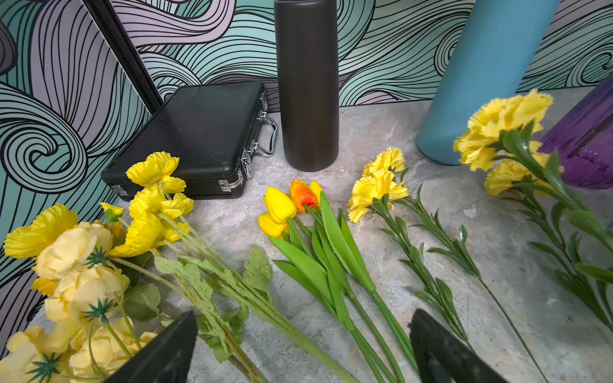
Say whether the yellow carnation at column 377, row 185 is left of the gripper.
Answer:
no
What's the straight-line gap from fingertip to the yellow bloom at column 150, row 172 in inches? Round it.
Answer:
11
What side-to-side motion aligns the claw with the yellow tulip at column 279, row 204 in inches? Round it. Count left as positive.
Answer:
1
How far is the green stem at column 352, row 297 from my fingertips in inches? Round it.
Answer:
6
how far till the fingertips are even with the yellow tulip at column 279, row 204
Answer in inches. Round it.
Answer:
6
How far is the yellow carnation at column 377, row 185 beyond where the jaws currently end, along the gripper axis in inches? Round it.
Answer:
7
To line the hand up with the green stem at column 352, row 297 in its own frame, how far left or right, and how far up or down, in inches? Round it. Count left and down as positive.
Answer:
-2, 4
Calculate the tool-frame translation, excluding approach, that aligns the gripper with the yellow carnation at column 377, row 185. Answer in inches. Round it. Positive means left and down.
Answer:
-4, 1
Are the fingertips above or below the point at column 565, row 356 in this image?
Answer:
above
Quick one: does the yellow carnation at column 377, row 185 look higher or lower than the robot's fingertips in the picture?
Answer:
higher
